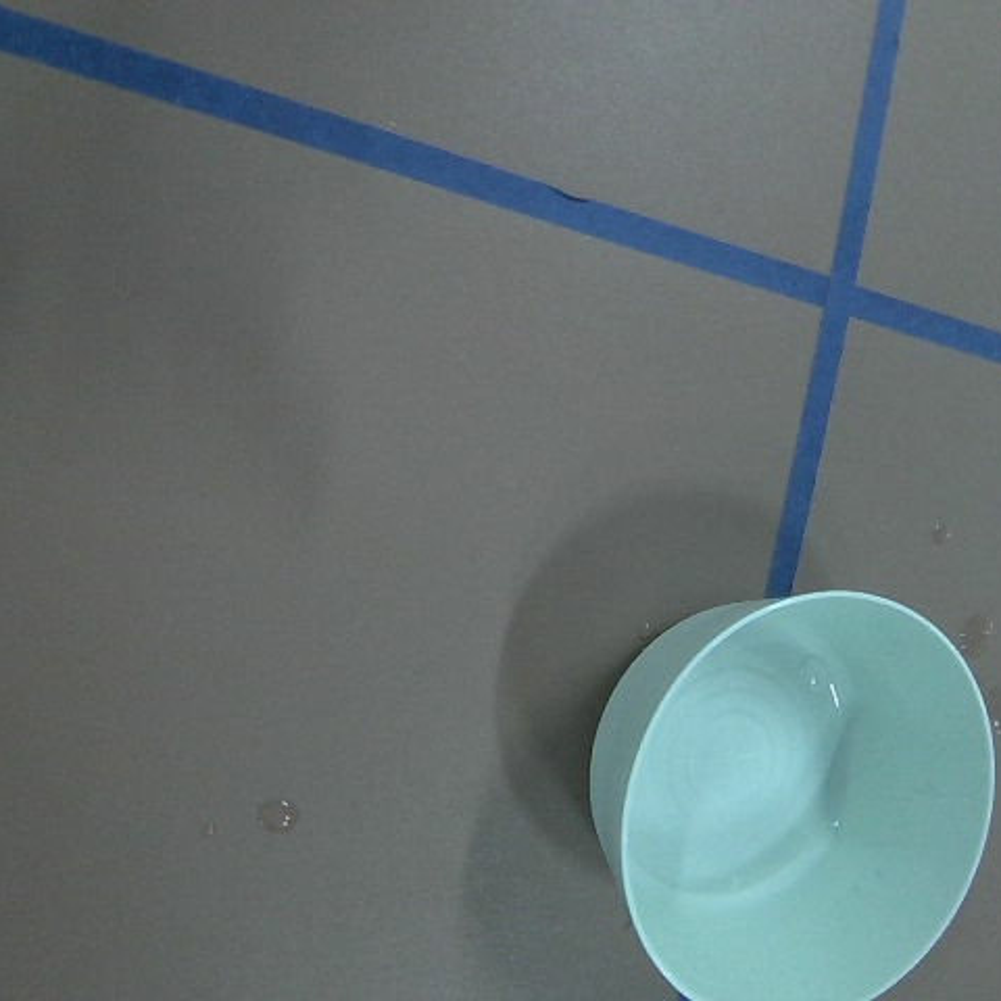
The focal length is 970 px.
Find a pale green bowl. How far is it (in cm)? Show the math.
Position in the image: (791, 772)
Endpoints: (591, 796), (991, 796)
Apparent span = 991 - 591 = 400 px
Real span ~ 11.7 cm
Depth = focal length * real span / apparent span = 970 * 11.7 / 400 = 28.4 cm
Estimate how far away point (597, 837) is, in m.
0.29
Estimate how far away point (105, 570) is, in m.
0.24
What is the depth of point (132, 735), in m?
0.24
